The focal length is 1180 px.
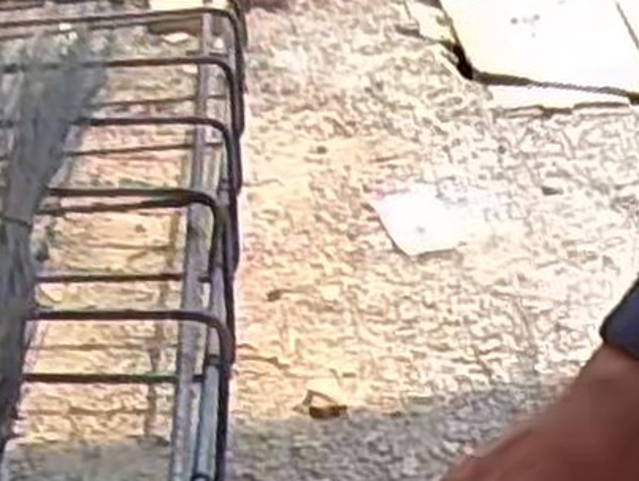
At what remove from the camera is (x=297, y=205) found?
1381 mm

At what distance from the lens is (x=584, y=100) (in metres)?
1.612

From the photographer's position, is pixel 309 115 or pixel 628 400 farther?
pixel 309 115

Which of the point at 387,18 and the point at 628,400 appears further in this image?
the point at 387,18

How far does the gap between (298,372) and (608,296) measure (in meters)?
0.357

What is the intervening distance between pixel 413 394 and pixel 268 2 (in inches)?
35.82

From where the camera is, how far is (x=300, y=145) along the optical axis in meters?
1.494

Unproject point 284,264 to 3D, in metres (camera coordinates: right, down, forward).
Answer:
(-0.037, 0.026, 1.276)

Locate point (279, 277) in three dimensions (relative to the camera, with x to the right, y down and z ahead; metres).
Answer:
(-0.042, 0.039, 1.254)

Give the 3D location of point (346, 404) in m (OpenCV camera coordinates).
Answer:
(0.025, 0.151, 1.088)

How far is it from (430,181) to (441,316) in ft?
0.873

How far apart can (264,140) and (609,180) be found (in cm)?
43.1

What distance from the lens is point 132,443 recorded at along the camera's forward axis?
103.7cm

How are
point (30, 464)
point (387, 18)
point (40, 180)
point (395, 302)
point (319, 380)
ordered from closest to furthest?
point (40, 180) → point (30, 464) → point (319, 380) → point (395, 302) → point (387, 18)

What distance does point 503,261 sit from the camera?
128.8cm

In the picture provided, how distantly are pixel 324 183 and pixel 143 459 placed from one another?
50.7 centimetres

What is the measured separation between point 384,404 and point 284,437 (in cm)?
10.5

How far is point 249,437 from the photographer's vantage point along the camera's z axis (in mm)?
1044

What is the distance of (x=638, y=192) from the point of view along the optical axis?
1413mm

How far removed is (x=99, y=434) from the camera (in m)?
1.054

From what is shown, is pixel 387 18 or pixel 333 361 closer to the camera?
pixel 333 361

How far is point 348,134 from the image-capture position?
1533 mm

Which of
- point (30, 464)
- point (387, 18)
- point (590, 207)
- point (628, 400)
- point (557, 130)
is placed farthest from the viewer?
point (387, 18)
